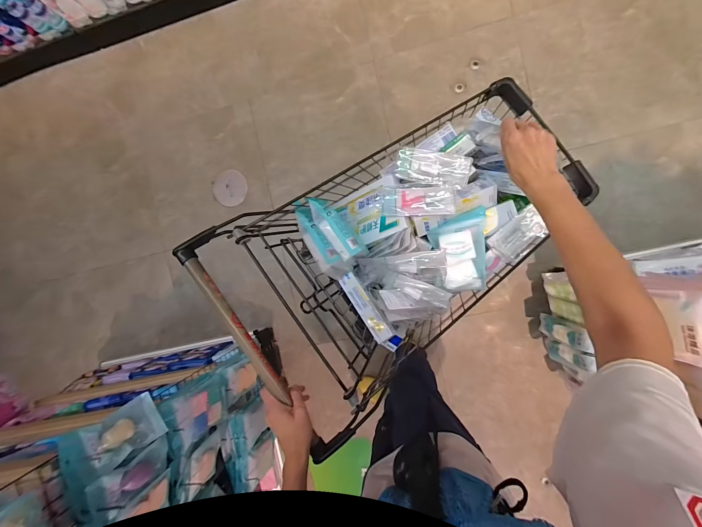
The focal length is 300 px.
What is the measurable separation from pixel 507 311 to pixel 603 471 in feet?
3.841

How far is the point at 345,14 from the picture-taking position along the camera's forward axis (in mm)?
1271

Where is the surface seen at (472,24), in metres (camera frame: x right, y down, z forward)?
(0.501, -0.981, 1.245)

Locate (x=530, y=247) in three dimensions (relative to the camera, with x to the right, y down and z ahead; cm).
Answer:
(36.5, -3.3, 61.8)

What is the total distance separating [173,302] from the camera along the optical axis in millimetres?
1467

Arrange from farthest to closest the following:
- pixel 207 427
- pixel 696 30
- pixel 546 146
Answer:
pixel 696 30
pixel 207 427
pixel 546 146

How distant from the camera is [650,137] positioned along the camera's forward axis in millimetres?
1174

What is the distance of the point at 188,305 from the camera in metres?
1.517

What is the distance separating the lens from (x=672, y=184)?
120.4 centimetres

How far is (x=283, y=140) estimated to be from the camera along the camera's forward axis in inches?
54.15

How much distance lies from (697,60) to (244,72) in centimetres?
179.4

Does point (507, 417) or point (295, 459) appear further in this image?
point (507, 417)

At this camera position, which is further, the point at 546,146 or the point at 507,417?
the point at 507,417

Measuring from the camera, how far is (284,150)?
1374 millimetres

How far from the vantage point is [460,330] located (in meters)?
1.351

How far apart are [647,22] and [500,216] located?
1244mm

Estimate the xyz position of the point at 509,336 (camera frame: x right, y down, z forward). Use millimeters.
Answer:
(672, 308, 1286)

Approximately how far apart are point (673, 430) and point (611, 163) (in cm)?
138.6

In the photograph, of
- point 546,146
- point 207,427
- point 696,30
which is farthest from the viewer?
point 696,30

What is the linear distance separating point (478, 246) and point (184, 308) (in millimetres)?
1439

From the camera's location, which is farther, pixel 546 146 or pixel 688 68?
pixel 688 68

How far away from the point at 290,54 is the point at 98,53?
0.812 m

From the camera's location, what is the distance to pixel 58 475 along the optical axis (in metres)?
0.552
